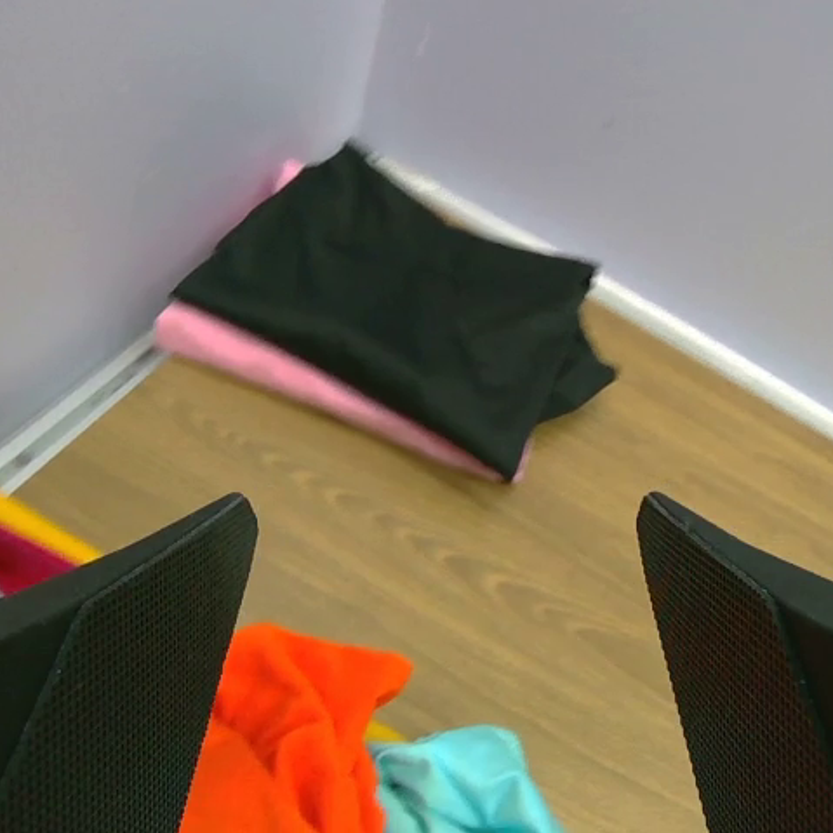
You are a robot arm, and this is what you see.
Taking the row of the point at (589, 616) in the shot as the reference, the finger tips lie above it.
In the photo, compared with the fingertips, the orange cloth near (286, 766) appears lower.
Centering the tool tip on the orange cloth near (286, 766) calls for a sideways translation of 2.3 in to the left.
